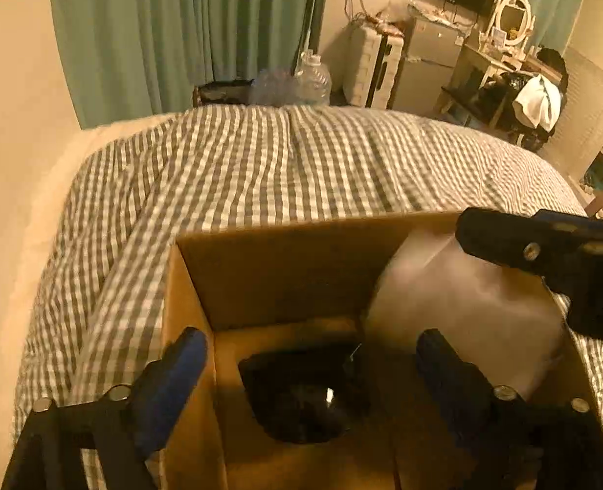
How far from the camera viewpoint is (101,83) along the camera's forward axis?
0.765m

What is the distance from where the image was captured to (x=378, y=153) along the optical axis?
17.53 inches

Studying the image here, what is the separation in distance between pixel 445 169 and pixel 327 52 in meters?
1.918

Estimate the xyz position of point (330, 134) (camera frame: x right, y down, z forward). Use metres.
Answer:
(0.047, -0.183, 0.473)

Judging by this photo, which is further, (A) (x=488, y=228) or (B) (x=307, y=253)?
(B) (x=307, y=253)

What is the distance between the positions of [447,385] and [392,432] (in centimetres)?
13.6

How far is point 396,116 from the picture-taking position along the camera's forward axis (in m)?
0.580

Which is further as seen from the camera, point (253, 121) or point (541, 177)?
point (541, 177)

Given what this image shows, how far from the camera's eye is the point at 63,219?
1.354 feet

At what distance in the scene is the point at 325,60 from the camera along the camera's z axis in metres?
1.974

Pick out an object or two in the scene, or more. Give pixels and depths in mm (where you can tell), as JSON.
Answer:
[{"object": "open cardboard box", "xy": [273, 233], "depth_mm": 156}, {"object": "sock", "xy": [459, 307]}]

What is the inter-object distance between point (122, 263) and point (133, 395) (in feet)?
0.822

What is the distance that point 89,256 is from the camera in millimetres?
345

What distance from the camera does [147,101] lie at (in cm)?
114.5

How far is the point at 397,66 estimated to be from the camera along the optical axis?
1651 millimetres

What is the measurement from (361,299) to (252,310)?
0.082 m

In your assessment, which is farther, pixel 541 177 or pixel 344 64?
pixel 344 64

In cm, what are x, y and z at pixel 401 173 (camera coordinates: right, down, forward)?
(15.7, -11.3, 44.5)
